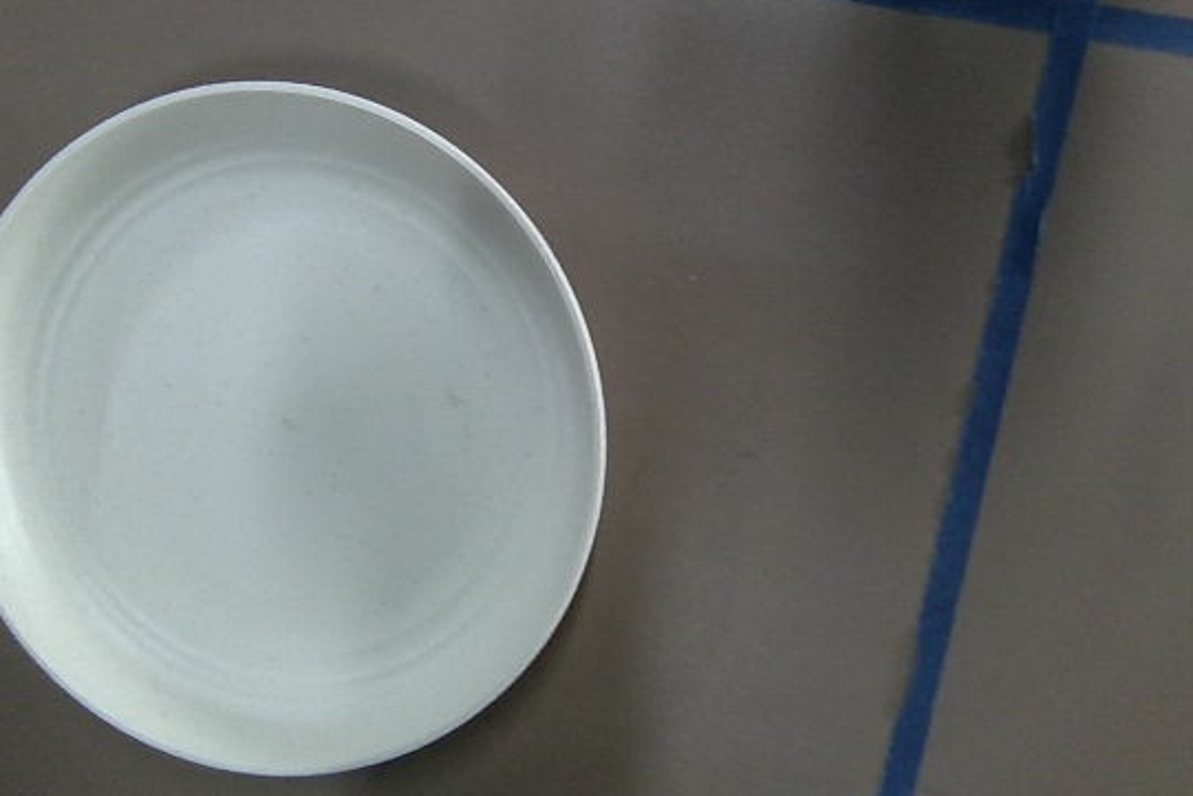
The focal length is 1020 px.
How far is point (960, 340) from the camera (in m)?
0.291
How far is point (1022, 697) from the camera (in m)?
0.296
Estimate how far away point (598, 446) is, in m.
0.288
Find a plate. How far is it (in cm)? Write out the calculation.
Location: (272, 400)
Opposite edges: (272, 82), (272, 772)
Apparent span = 772 - 82 = 690 px
Physical span ≈ 20.5 cm
Distance from the camera = focal length · physical span / apparent span = 1020 · 20.5 / 690 = 30.3 cm
